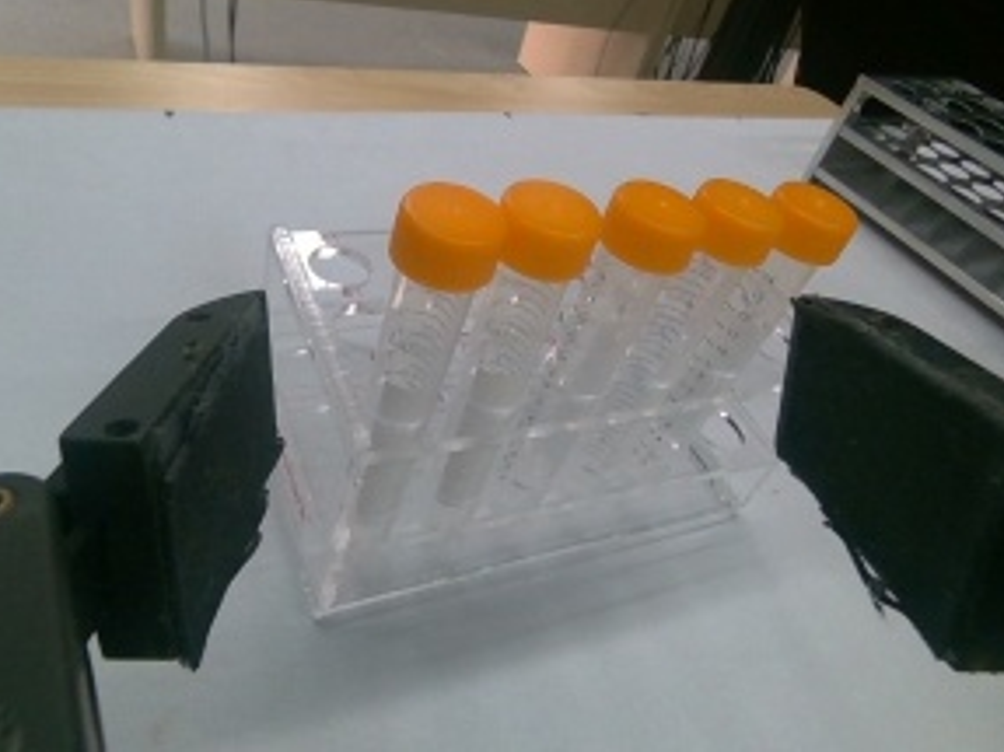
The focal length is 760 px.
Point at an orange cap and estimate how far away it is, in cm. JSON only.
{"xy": [449, 218], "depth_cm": 13.9}
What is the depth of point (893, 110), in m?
0.466
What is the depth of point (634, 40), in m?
1.842
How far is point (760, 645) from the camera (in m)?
0.228
